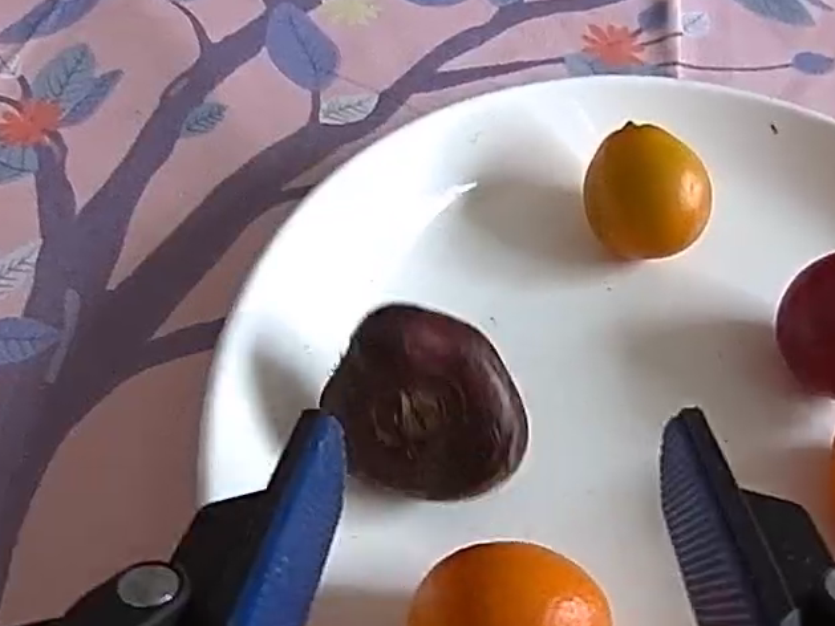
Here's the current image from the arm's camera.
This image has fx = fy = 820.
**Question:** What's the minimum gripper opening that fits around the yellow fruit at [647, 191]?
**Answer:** ~1.4 inches

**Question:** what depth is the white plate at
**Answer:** ~9.0 inches

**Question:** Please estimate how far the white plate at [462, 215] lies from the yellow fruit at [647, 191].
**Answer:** ~2.0 inches

